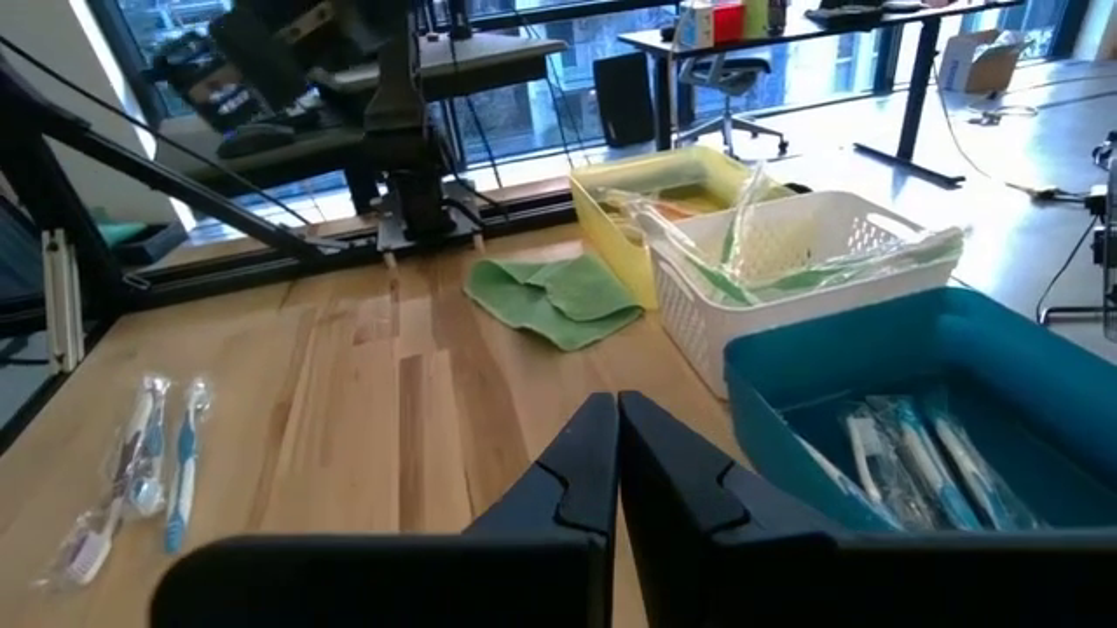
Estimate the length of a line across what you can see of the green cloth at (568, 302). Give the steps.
True span ≈ 14.8 cm
Opposite edges: (483, 307), (633, 299)
Span in pixels = √((633 - 483)² + (307 - 299)²) = 150 px
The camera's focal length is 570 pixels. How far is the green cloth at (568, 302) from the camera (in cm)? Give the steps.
Depth = focal length · true span / span in pixels = 570 · 14.8 / 150 = 56.2 cm
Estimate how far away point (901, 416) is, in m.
0.366
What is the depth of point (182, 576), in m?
0.035
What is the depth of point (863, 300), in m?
0.373
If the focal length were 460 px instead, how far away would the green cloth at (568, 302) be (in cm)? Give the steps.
Depth = focal length · true span / span in pixels = 460 · 14.8 / 150 = 45.4 cm
